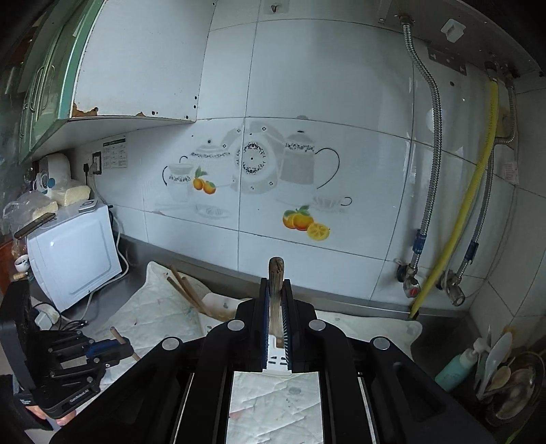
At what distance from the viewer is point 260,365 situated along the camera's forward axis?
0.216 feet

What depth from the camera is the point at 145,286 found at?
0.555 meters

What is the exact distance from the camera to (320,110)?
0.336 m

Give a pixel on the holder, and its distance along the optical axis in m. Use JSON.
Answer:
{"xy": [218, 303], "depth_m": 0.386}

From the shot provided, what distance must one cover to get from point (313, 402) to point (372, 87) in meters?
0.603

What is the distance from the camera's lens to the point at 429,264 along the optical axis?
36.5 centimetres

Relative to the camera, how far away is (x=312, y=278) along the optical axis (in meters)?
0.464

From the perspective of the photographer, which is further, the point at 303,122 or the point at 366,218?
the point at 366,218

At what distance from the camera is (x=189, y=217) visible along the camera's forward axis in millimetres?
505

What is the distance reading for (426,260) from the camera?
0.366 meters

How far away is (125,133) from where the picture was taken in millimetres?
481

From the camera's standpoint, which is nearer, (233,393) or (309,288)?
(233,393)

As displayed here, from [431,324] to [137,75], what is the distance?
80.9 centimetres

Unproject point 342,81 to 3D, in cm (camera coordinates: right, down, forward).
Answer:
(13.0, -28.1, 30.2)

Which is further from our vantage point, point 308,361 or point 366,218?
point 366,218

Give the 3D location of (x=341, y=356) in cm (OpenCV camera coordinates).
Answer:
(2.4, 4.3, 6.0)

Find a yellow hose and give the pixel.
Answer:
(460, 222)

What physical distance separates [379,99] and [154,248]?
2.287ft

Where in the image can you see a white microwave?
[71, 259]

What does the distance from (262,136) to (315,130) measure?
105 mm
